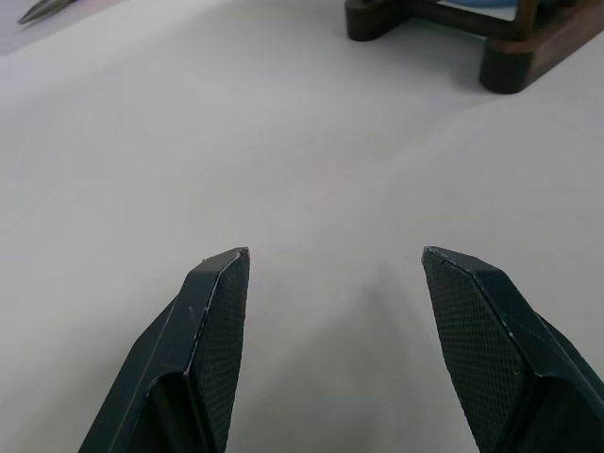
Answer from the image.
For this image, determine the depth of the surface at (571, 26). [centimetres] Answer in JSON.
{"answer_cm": 17.4}
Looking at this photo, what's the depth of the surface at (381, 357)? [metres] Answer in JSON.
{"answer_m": 0.104}
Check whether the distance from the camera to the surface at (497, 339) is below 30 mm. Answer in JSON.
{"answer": false}
